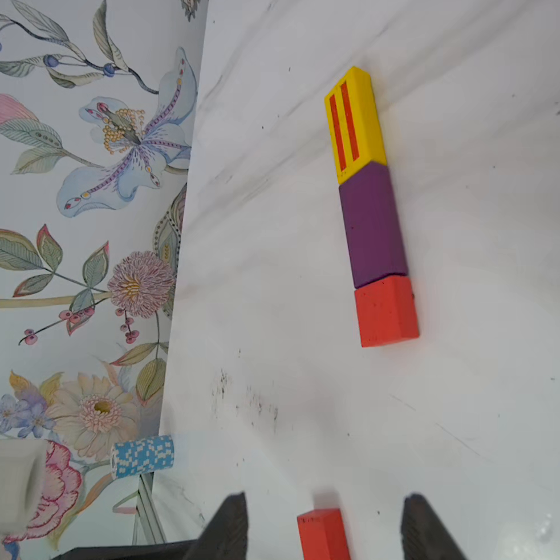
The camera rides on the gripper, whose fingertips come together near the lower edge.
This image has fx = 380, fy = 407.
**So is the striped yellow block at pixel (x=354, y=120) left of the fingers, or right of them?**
right

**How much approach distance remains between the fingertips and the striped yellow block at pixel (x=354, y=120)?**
172 mm

